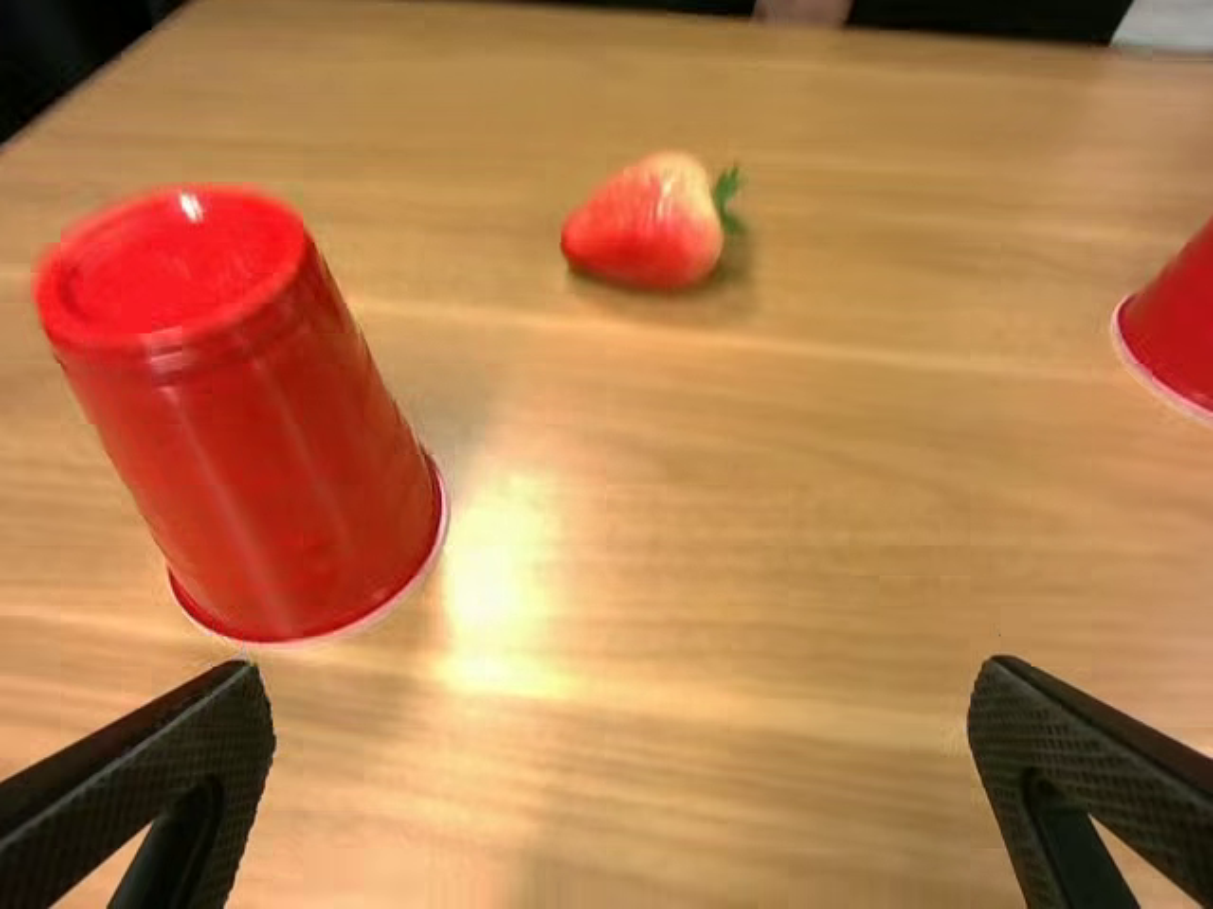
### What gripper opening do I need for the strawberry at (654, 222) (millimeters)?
63 millimeters

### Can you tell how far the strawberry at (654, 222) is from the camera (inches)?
12.4 inches

